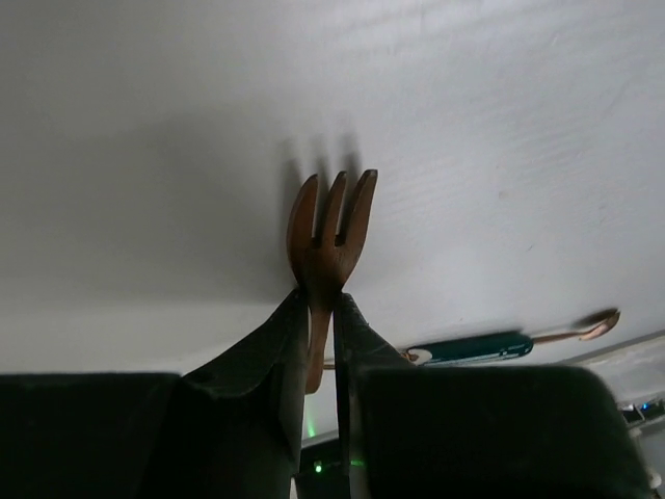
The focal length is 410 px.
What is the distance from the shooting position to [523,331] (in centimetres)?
24.3

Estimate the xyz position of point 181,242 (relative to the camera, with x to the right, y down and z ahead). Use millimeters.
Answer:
(-42, -3, 110)

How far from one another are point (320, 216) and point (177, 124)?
47 mm

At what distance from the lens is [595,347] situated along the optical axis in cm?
32.8

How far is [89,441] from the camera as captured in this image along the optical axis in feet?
0.10

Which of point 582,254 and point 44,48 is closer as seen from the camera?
point 44,48

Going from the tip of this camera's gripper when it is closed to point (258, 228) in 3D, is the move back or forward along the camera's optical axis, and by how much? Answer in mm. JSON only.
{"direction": "back", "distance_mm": 37}

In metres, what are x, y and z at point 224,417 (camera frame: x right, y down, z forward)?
(-0.013, 0.018, 0.046)

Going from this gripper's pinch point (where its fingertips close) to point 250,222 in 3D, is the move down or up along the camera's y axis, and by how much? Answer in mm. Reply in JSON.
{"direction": "up", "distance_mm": 25}

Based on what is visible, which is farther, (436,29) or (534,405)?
(436,29)

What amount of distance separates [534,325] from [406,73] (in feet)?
0.67

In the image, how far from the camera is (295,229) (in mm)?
116

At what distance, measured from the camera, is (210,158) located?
0.09 meters

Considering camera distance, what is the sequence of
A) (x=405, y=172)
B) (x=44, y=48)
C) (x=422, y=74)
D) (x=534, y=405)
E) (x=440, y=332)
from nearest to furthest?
(x=534, y=405)
(x=44, y=48)
(x=422, y=74)
(x=405, y=172)
(x=440, y=332)

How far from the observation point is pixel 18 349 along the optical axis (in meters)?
0.13

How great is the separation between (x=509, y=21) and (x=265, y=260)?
8.7cm

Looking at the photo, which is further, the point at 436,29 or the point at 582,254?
the point at 582,254

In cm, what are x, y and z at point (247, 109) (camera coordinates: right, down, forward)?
(-1.8, -3.0, 8.2)

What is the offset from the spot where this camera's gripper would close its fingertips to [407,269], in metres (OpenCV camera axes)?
(0.033, -0.011, 0.001)

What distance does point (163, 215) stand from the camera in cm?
10.0

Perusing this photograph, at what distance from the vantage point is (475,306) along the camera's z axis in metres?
0.20

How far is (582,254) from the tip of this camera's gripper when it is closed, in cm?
11.7

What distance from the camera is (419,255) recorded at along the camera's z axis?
5.68 inches

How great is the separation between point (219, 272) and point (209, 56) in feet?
0.22

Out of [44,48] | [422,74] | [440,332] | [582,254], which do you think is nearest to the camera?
[44,48]

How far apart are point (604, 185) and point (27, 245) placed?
0.562ft
